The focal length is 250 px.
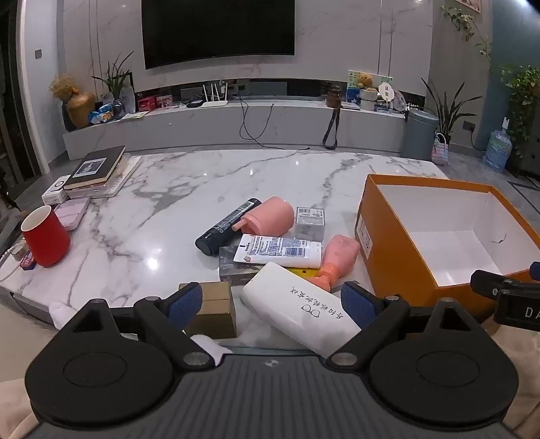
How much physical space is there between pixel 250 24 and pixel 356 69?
0.885 metres

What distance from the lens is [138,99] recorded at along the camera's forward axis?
182.6 cm

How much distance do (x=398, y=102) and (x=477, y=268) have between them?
1.855 meters

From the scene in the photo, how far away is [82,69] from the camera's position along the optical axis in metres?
1.528

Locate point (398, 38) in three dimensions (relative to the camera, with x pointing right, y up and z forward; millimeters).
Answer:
(1020, 1500, 1402)

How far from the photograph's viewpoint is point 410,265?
22.5 cm

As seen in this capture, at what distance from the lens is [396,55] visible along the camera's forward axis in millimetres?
1499

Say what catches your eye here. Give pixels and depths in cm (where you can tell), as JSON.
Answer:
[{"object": "white tube", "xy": [282, 251], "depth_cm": 31.9}, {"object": "marble table", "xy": [236, 176], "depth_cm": 58.1}, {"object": "pink bottle", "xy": [338, 260], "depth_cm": 31.1}, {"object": "small brown box", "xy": [214, 314], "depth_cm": 23.5}, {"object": "clear box", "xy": [309, 224]}, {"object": "pink container", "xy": [272, 216], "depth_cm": 37.3}]

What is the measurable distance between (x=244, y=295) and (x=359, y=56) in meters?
2.031

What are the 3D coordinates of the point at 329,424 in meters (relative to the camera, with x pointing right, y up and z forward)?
(0.012, -0.040, 0.038)

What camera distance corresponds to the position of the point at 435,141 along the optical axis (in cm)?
157.2

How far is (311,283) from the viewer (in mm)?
285

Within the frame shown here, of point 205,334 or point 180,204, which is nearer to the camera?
point 205,334

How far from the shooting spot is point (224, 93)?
5.783 feet

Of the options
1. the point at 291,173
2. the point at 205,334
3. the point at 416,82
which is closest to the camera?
the point at 205,334

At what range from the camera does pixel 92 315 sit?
7.5 cm

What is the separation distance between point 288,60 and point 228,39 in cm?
49.2

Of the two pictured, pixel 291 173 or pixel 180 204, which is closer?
pixel 180 204
